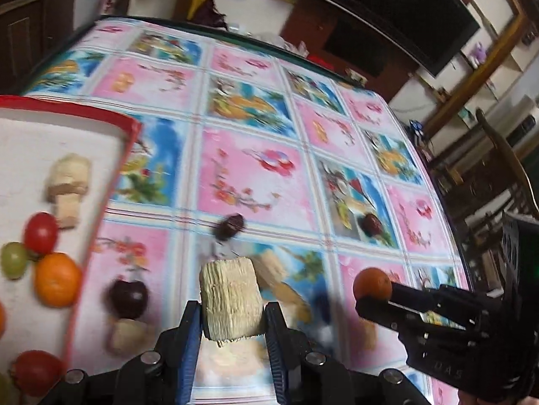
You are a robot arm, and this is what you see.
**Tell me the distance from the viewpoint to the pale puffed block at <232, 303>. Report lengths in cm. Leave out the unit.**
10.3

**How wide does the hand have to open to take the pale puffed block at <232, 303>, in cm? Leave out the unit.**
2.5

